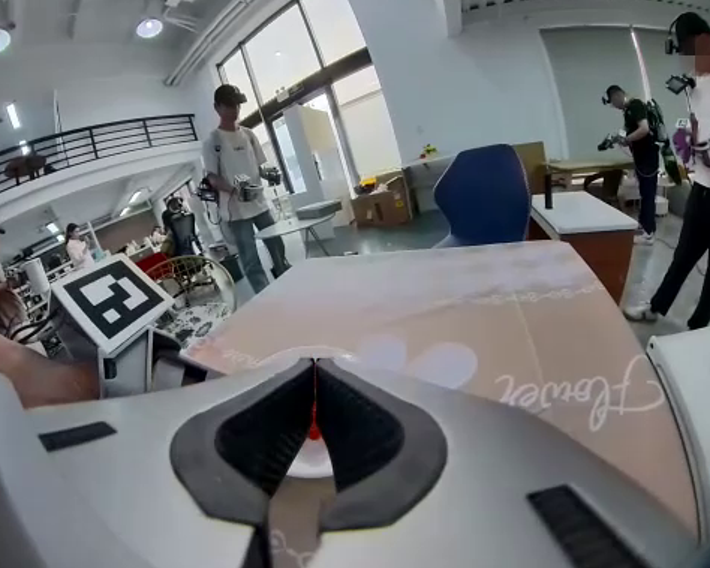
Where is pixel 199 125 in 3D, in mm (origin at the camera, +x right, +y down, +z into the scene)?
(-3807, -3951, 3974)

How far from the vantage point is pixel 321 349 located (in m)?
0.316

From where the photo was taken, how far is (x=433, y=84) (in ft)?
7.972

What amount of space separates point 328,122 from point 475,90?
7.382 feet

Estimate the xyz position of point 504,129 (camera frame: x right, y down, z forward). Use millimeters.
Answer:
(2110, -1960, 2438)

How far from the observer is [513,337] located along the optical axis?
24.4 centimetres

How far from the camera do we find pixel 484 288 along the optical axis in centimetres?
33.3

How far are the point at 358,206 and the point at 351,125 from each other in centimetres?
157.8

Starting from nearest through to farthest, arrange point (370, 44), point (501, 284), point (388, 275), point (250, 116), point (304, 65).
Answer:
point (501, 284), point (388, 275), point (370, 44), point (304, 65), point (250, 116)

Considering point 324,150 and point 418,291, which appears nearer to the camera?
point 418,291

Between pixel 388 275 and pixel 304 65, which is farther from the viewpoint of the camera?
pixel 304 65

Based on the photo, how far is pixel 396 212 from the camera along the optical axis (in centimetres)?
309.1

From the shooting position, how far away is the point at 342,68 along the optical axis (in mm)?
2809

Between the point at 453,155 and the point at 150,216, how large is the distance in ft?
23.805

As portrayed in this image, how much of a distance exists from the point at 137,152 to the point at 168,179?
1289 mm

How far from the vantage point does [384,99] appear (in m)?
2.779

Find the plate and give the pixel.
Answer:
(306, 463)

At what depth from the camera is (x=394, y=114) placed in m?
2.856
